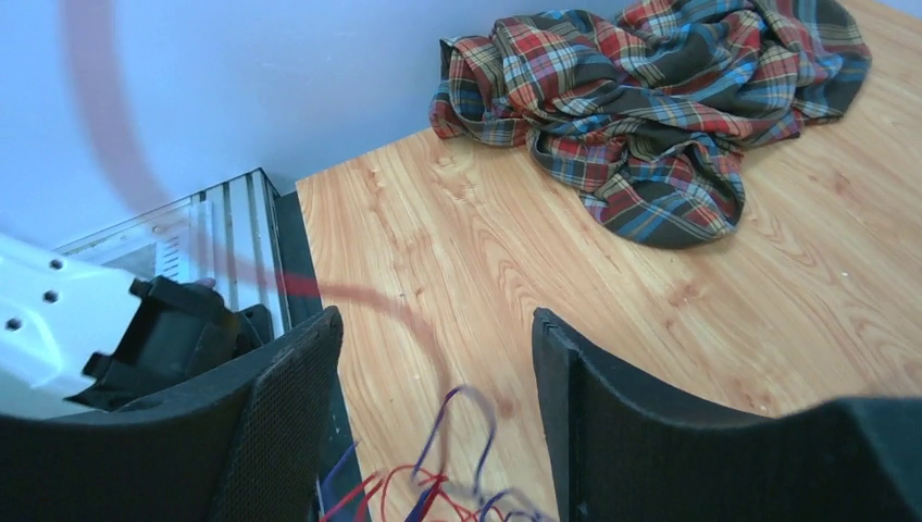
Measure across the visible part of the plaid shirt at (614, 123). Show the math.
True size ≈ 35.9 cm
Opposite edges: (432, 123), (804, 123)
Size in the image = 804 - 432 = 372 px
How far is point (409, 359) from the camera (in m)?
0.384
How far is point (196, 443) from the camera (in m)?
0.065
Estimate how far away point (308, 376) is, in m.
0.114
